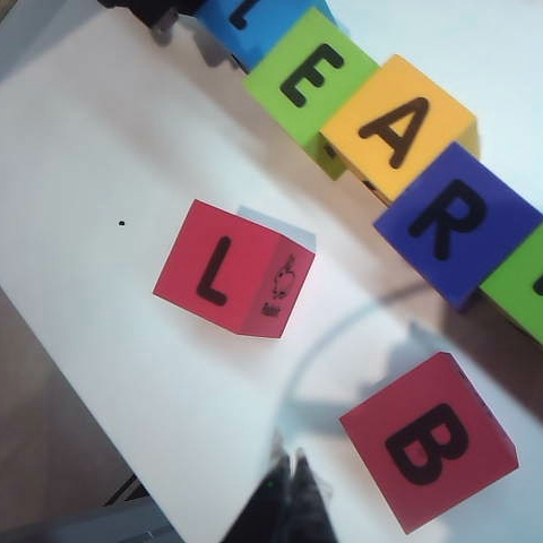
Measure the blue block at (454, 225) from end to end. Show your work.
Actual size ≈ 4.9 cm
Opposite edges: (415, 267), (498, 179)
Size in the image = sqrt((498 - 415)^2 + (267 - 179)^2) = 121 px
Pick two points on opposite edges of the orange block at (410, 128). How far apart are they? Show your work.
Actual size ≈ 5.1 cm
Opposite edges: (363, 178), (445, 93)
Size in the image = sqrt((445 - 363)^2 + (178 - 93)^2) = 118 px
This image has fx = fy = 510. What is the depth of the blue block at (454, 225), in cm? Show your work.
Distance = focal length * actual size / size in the image = 510 * 4.9 / 121 = 20.7 cm
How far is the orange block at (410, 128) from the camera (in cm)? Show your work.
Distance = focal length * actual size / size in the image = 510 * 5.1 / 118 = 22.0 cm
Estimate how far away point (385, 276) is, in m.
0.27
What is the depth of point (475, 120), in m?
0.22
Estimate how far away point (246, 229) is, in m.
0.24
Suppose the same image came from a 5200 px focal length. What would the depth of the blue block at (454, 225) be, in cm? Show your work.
Distance = focal length * actual size / size in the image = 5200 * 4.9 / 121 = 210.6 cm
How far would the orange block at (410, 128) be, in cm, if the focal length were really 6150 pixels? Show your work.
Distance = focal length * actual size / size in the image = 6150 * 5.1 / 118 = 265.8 cm
